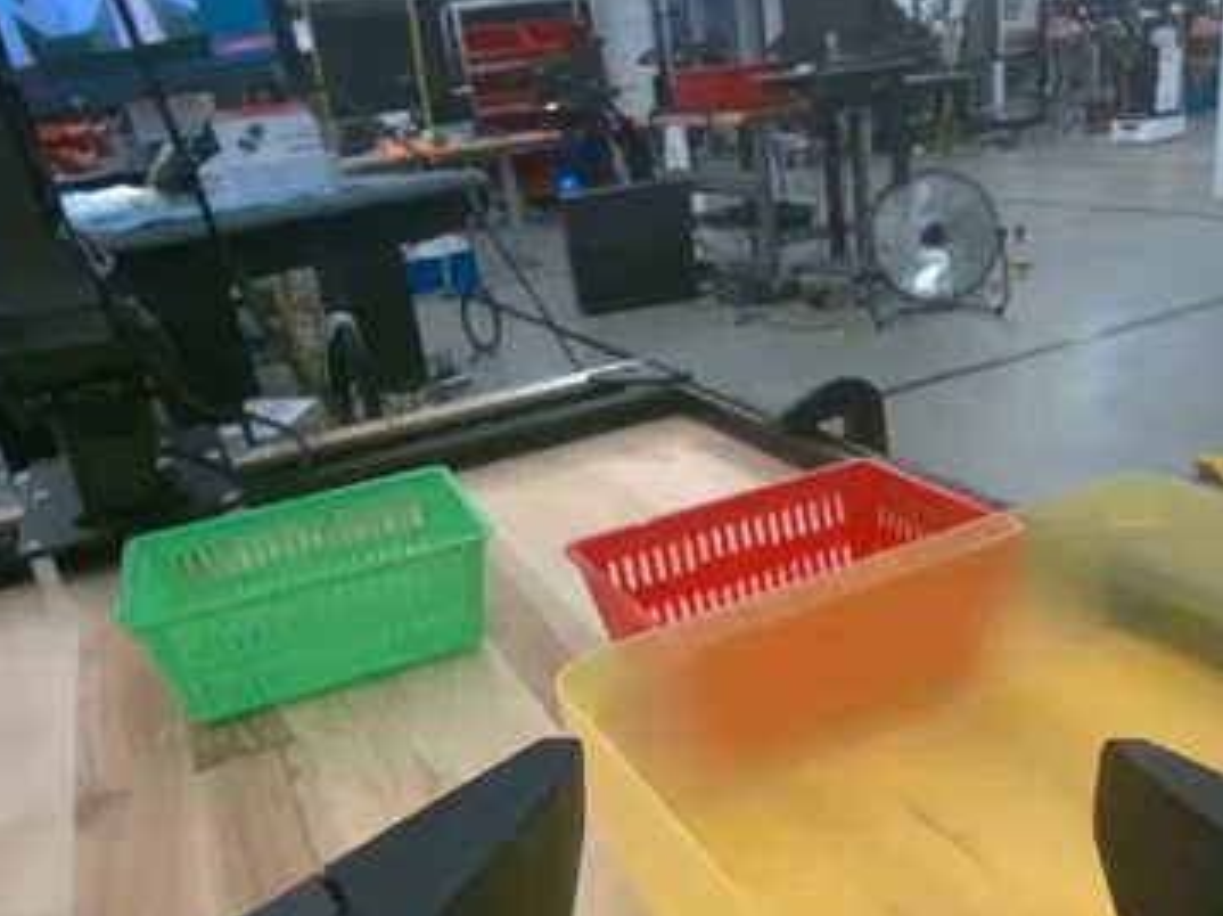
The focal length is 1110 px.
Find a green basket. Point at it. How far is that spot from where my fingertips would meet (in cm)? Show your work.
Where the fingertips would meet: pixel (846, 778), depth: about 10.9 cm
Green basket: pixel (298, 596), depth: about 46.1 cm
Ahead = object depth - fingertip depth = 46.1 - 10.9 = 35.2 cm
Right of the fingertips: about -19.3 cm
Down from the fingertips: about -1.5 cm
Total distance = sqrt(ahead^2 + right^2 + down^2) = sqrt(35.2^2 + (-19.3)^2 + (-1.5)^2) = 40.2 cm
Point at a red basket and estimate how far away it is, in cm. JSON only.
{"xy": [708, 558], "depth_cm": 48.3}
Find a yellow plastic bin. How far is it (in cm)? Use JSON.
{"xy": [859, 859], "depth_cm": 34.9}
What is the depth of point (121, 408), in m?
0.636
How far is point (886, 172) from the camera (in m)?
4.895
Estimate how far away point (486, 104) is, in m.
4.415
